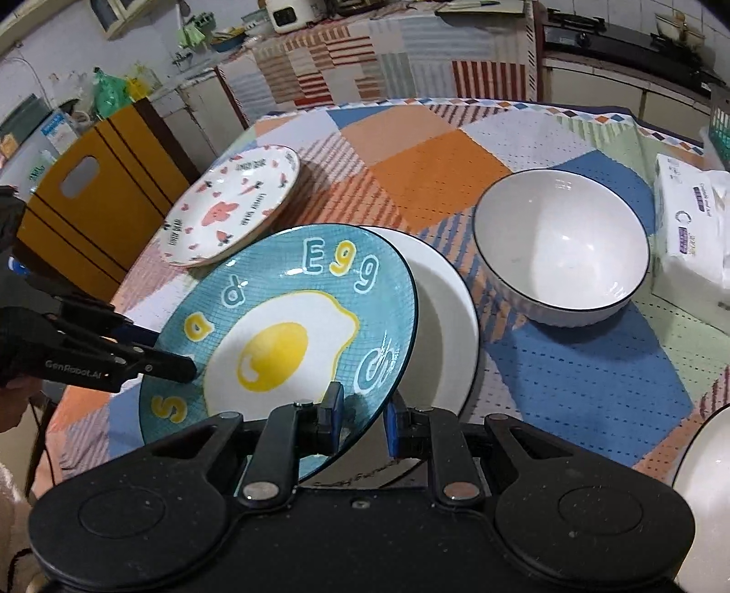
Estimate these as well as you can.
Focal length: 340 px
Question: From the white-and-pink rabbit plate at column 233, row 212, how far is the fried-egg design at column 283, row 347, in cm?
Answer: 24.8

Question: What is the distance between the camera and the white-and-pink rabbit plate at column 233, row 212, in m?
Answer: 0.378

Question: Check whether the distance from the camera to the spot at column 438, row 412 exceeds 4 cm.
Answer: Yes

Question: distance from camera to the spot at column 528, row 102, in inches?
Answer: 13.7

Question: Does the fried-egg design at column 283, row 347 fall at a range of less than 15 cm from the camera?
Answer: No

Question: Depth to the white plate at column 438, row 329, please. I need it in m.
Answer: 0.196

